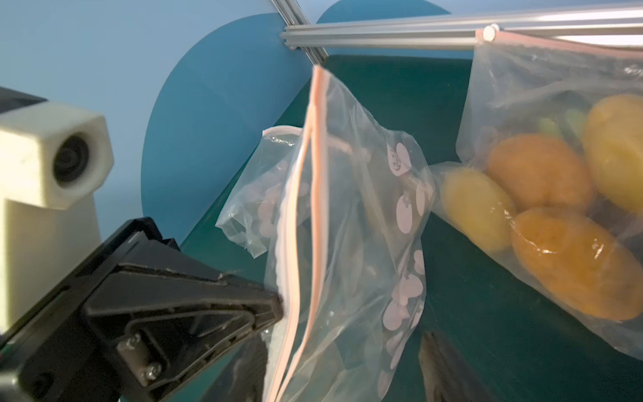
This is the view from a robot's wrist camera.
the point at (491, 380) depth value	242 millimeters
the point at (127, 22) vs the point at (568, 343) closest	the point at (568, 343)
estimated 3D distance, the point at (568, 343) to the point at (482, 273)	80 millimeters
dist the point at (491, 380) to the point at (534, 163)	178 millimeters
